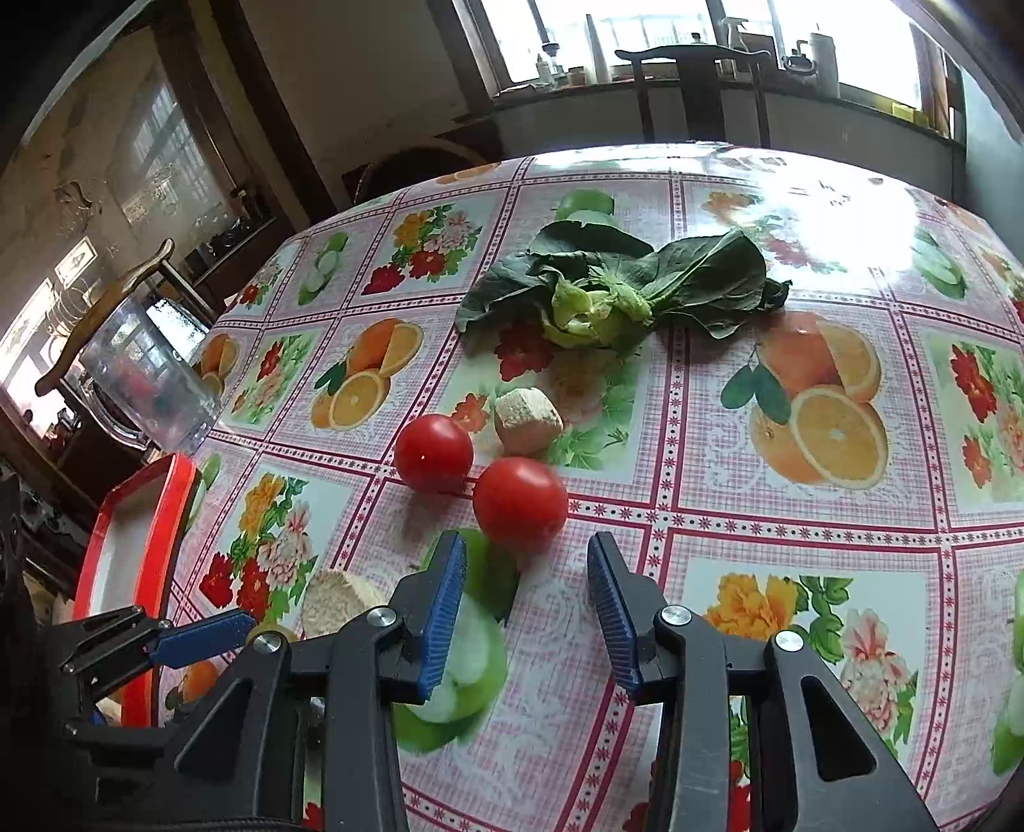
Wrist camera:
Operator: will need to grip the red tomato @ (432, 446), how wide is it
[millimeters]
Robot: 31
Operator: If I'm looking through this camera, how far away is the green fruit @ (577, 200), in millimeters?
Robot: 242
